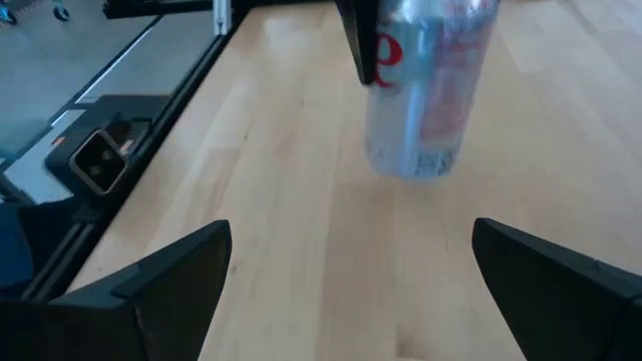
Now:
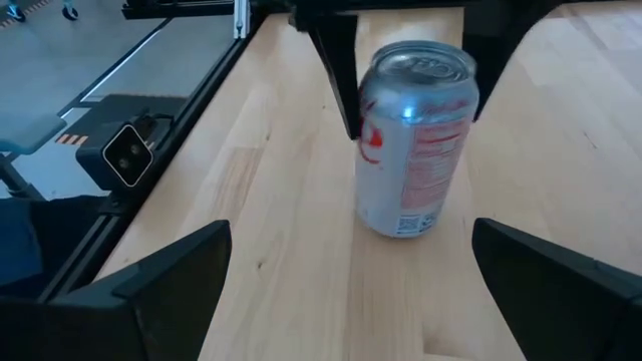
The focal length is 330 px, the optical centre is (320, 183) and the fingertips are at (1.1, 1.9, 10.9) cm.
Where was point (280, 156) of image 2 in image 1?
[259, 156]
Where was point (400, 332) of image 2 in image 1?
[375, 335]
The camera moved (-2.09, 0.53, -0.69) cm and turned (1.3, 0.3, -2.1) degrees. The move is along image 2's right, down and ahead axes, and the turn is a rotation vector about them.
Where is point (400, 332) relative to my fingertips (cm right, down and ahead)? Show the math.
In image 1: (375, 335)
Lens distortion: small
With the camera's turn undone = (375, 335) rotated by (-1.3, -0.3, 2.1) degrees = (368, 346)
Parallax in x = 368 - 400 = -32 px
Pixels from centre = 368 - 320 = 48 px
Depth = (focal length * move right - pixels from centre * move ahead) / parallax = (330 * (-2.09) - 48 * (-0.69)) / (-32) = (-689.7 - (-33.12)) / (-32) = -656.58 / (-32) = 20.5 cm
Right of the camera = (x - centre x) * depth / focal length = (400 - 320) * 20.5 / 330 = 5.0 cm
Down from the camera = (y - centre y) * depth / focal length = (332 - 183) * 20.5 / 330 = 9.3 cm
Offset = (right, down, depth) - fingertips = (5.0, 9.3, 20.5) - (1.1, 1.9, 10.9) = (3.9, 7.4, 9.6) cm
Between the fingers? no
